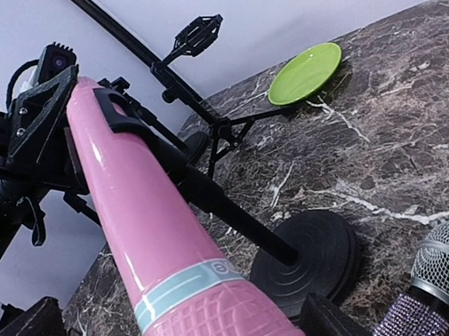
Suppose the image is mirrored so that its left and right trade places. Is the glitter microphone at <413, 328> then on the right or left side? left
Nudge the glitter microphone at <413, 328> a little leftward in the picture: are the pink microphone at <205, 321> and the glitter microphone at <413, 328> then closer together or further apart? closer together
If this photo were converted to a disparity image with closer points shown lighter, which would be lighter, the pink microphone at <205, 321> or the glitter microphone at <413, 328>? the pink microphone
